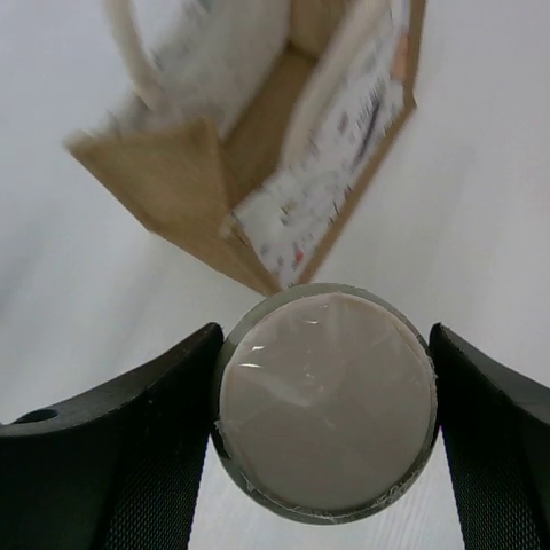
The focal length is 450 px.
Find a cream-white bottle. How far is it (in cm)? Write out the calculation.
Pixel: (325, 401)
Edge pixels: (320, 284), (328, 523)
Apparent size = √((328 - 320)² + (523 - 284)²) = 239 px
Actual size ≈ 5.3 cm
Depth = focal length × actual size / apparent size = 450 × 5.3 / 239 = 10.0 cm
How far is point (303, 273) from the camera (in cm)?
36.2
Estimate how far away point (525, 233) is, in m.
0.383
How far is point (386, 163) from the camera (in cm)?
39.6
